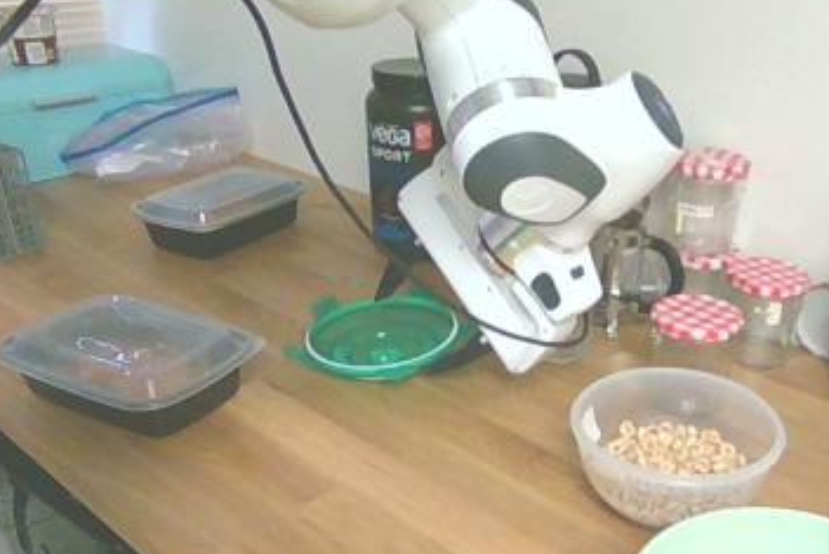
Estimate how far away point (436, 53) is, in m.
0.675
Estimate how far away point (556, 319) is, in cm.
76.3
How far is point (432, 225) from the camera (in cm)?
82.4
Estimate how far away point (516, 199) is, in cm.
65.7
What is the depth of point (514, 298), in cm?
80.1
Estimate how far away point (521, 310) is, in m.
0.800
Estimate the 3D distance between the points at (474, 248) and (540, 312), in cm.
8.8
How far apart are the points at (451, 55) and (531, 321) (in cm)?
23.4
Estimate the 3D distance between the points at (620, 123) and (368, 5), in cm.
24.1
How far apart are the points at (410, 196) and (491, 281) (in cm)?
10.9
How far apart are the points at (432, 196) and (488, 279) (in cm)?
8.9
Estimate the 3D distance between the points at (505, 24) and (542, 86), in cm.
5.9
